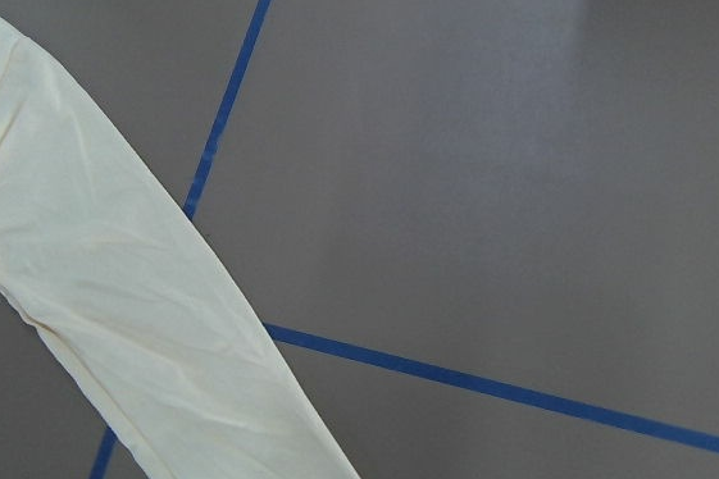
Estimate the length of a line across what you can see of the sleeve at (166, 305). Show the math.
Actual span ~ 12.9 cm
Edge pixels: (74, 378), (220, 264)
Span in pixels = sqrt((220 - 74)**2 + (378 - 264)**2) = 185 px
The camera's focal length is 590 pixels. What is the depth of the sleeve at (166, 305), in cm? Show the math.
Distance from the camera = focal length * actual span / span in pixels = 590 * 12.9 / 185 = 41.1 cm
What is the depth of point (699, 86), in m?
0.433
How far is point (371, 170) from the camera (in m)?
0.436
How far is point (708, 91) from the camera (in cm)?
43.1
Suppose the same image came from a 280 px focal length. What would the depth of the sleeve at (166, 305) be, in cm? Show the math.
Distance from the camera = focal length * actual span / span in pixels = 280 * 12.9 / 185 = 19.5 cm
